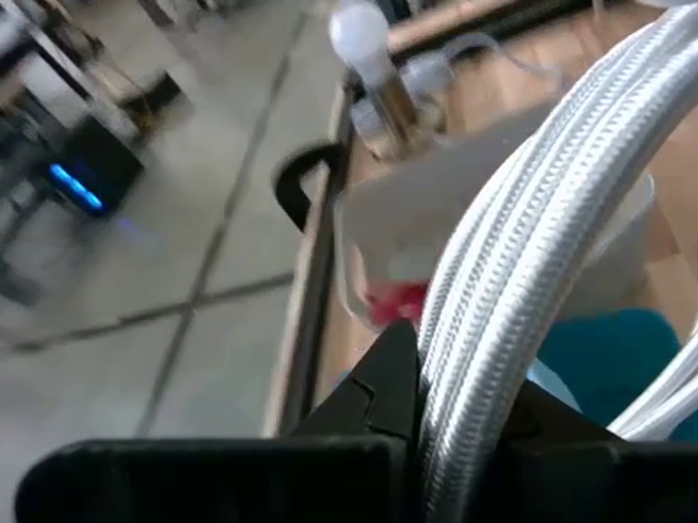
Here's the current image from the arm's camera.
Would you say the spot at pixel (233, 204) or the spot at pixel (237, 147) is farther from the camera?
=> The spot at pixel (237, 147).
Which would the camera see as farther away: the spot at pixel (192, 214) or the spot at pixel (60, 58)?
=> The spot at pixel (60, 58).
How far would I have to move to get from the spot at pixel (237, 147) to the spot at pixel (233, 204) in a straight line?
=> Approximately 0.63 metres.
